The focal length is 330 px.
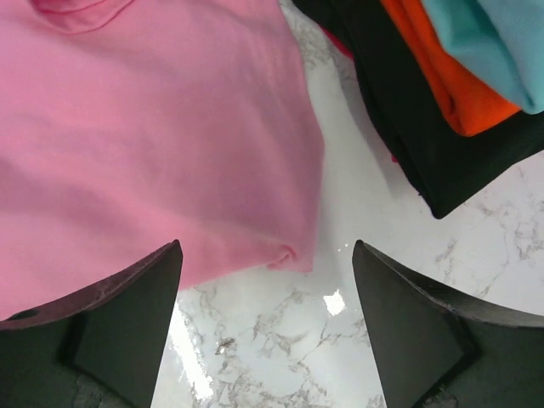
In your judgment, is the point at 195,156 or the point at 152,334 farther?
the point at 195,156

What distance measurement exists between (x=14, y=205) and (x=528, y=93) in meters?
0.240

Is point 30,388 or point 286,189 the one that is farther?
point 286,189

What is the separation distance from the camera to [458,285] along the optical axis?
19.4 centimetres

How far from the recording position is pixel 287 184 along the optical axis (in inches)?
7.36

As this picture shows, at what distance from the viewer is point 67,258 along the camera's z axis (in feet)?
0.605

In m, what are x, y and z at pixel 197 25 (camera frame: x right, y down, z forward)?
(-0.039, -0.097, 0.177)

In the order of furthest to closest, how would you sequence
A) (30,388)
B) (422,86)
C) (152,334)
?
(422,86) > (152,334) > (30,388)

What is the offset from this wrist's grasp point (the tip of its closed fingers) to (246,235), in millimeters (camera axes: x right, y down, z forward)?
(-11, -3, 38)

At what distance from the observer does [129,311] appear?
96mm

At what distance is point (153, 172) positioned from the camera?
18.4 centimetres

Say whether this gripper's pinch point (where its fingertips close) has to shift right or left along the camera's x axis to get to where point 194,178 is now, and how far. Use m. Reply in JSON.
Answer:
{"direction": "left", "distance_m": 0.041}

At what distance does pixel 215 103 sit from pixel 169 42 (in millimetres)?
41

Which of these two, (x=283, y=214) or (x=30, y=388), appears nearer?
(x=30, y=388)

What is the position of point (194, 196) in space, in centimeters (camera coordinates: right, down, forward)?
(-4.3, -0.5, 18.5)

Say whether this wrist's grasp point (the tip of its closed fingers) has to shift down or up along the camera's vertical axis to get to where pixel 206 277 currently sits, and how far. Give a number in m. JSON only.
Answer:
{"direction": "down", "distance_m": 0.020}

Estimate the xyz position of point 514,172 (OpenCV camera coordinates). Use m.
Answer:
(0.143, -0.019, 0.192)

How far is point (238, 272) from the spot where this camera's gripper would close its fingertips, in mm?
47

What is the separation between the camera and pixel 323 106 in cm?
18.7

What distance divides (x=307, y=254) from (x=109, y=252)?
11.1 centimetres

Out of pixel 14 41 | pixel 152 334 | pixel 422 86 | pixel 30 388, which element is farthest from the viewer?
pixel 14 41

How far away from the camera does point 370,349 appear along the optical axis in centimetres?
19.4

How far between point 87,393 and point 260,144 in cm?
13.8

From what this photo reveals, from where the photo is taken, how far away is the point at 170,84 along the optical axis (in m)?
0.182

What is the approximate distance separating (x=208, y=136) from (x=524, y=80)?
0.457 feet

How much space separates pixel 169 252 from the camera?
0.440ft
